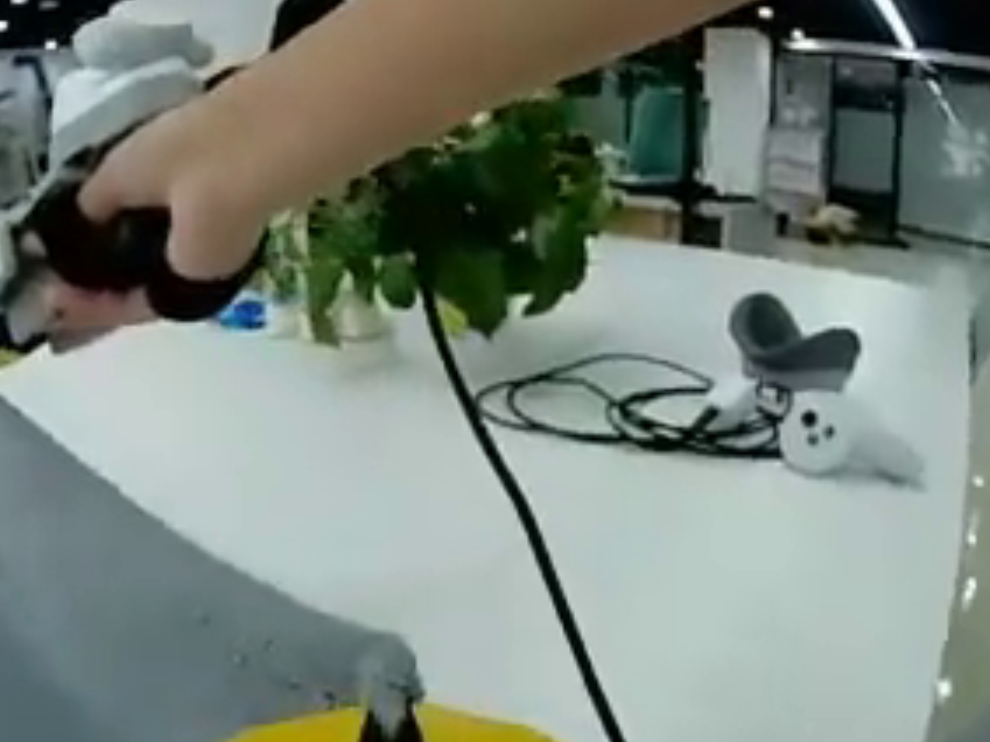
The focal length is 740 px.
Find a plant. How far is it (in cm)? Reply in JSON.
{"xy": [495, 211], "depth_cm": 70.8}
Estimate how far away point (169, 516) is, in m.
0.50
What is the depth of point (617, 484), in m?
0.56
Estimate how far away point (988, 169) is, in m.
4.56
